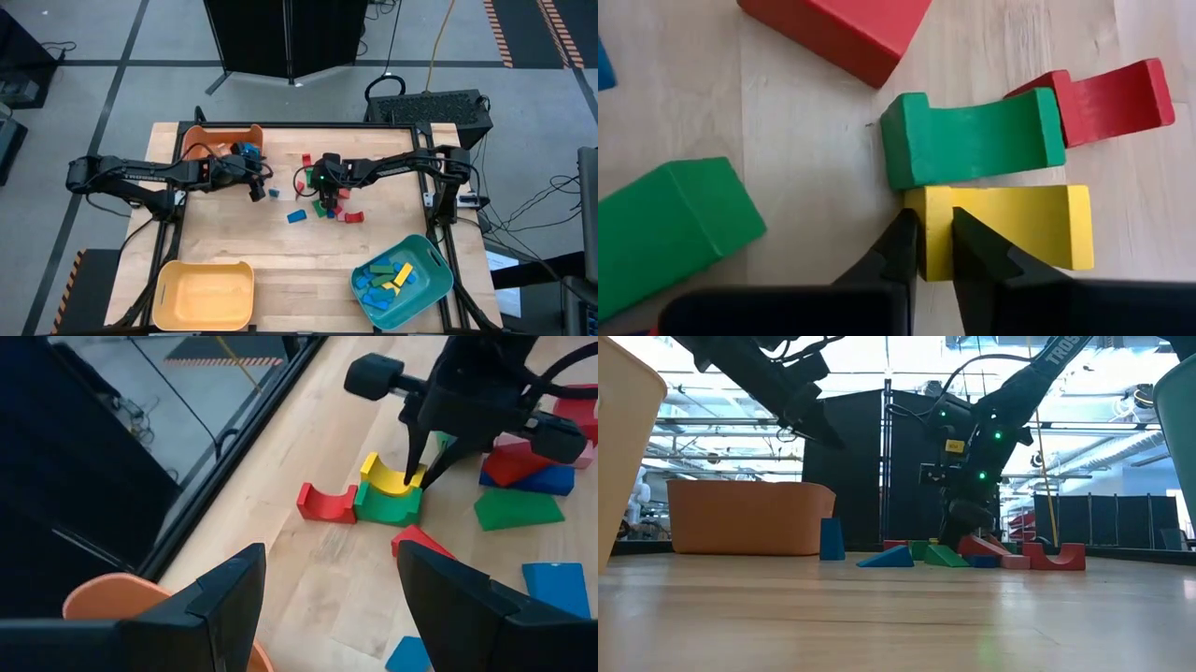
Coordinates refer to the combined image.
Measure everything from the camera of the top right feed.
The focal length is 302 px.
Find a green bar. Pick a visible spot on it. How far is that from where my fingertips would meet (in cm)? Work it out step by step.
Where the fingertips would meet: at (927, 221), depth ≈ 10.9 cm
Green bar: at (668, 229), depth ≈ 7.9 cm
Ahead = object depth − fingertip depth = 7.9 − 10.9 = -3.0 cm
Right of the fingertips ≈ -7.2 cm
Down from the fingertips ≈ -0.3 cm
Straight-line distance = √(ahead² + right² + down²) = √((-3.0)² + (-7.2)² + (-0.3)²) = 7.8 cm
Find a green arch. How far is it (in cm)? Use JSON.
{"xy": [972, 140], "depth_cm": 11.3}
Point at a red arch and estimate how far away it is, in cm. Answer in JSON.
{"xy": [1107, 97], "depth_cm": 13.6}
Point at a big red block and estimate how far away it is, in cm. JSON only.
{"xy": [846, 29], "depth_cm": 9.4}
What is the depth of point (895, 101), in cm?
10.1
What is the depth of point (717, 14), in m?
0.107
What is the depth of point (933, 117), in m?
0.110
